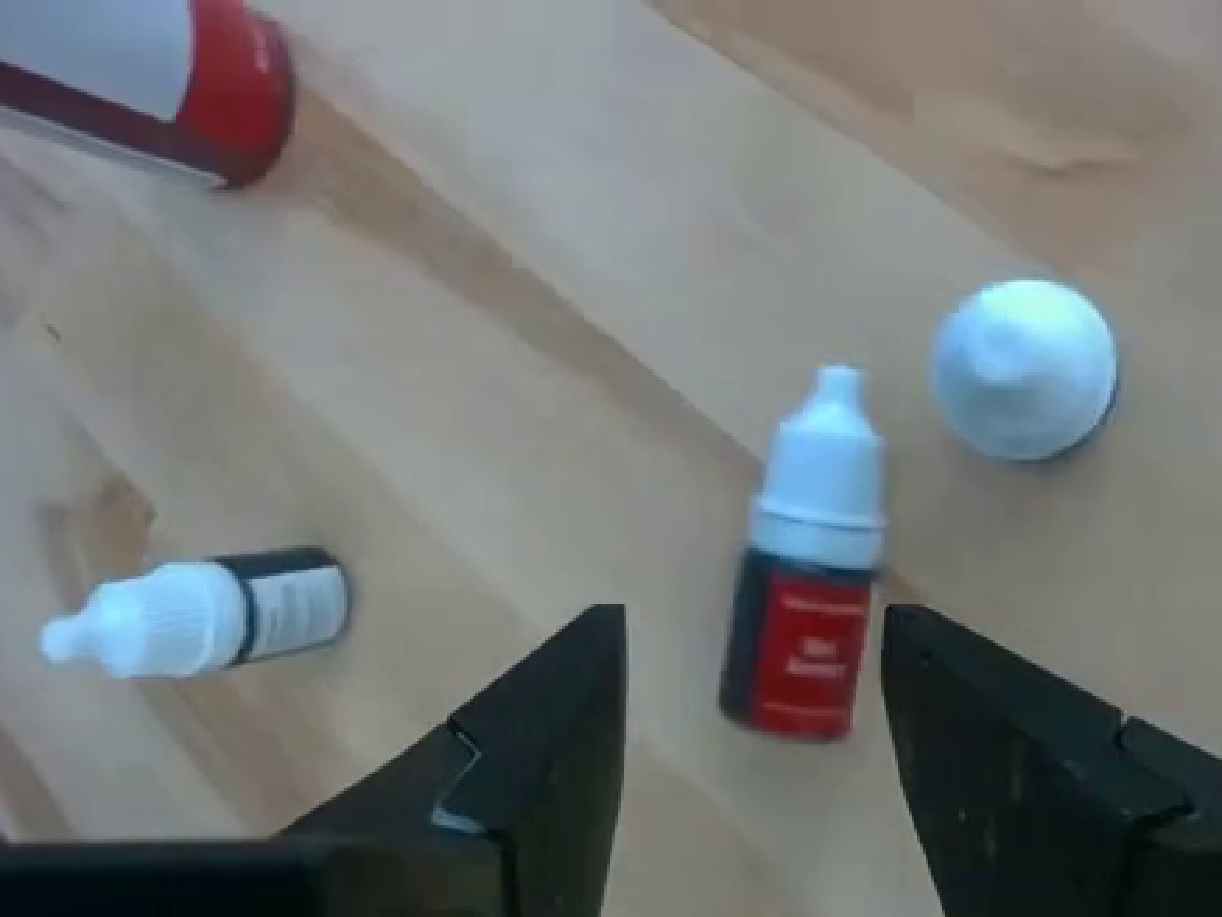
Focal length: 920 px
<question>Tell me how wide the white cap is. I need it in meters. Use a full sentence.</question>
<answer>The width of the white cap is 0.021 m.</answer>
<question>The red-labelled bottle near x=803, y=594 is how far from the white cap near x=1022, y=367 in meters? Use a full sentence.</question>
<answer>A straight line from the white cap to the red-labelled bottle near x=803, y=594 would be 0.038 m long.</answer>
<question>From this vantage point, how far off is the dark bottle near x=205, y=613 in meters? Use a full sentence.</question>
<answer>As far as I can tell, the dark bottle near x=205, y=613 is 0.143 m from the camera.</answer>
